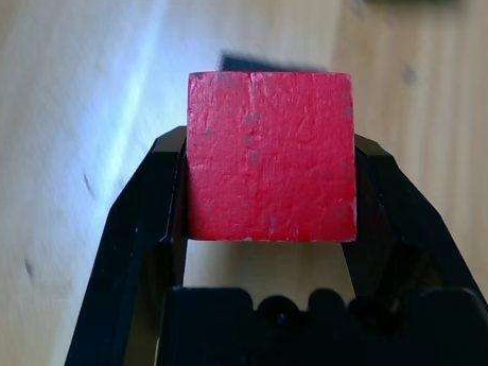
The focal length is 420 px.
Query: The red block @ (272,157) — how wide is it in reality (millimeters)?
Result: That'd be about 42 mm.
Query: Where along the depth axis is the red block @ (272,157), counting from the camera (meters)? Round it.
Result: It's about 0.10 m away.
